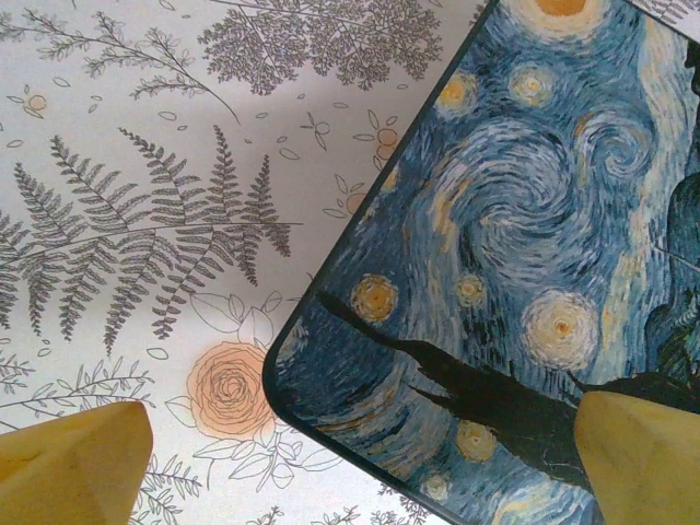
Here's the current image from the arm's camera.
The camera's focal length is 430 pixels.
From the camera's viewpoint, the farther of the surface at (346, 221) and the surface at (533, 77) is the surface at (346, 221).
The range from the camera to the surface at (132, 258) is 0.188 m.
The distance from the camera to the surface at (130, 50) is 0.205 m.
